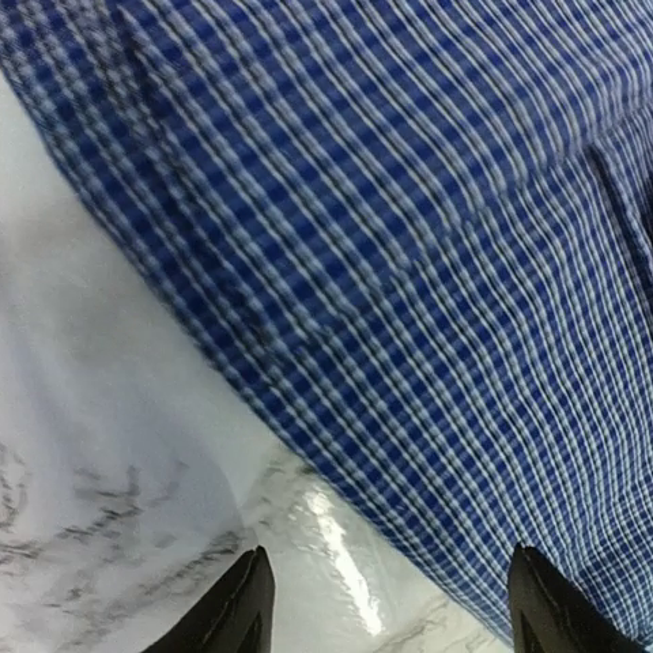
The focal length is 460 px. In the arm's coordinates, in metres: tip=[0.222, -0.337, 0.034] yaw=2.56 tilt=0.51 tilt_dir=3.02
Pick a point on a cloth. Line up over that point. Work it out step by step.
Cloth: pixel (474, 238)
Spot straight below the gripper: (348, 518)
Error right in the image ≈ 0.032 m
Error up in the image ≈ 0.071 m
Image right, in the arm's axes = (cos(yaw), sin(yaw)) = (cos(2.56), sin(2.56)) = (-0.836, 0.549)
Image up, in the arm's axes = (-sin(yaw), cos(yaw)) = (-0.549, -0.836)
Move = error right · image right + error up · image up = 0.032 · (-0.836, 0.549) + 0.071 · (-0.549, -0.836) = (-0.066, -0.042) m
New position = tip + move = (0.222, -0.337) + (-0.066, -0.042) = (0.156, -0.379) m
Length of the move = √((-0.066)² + (-0.042)²) = 0.078 m
Lined up before moving (within 0.02 m)? 0.078 ≥ 0.02, so no
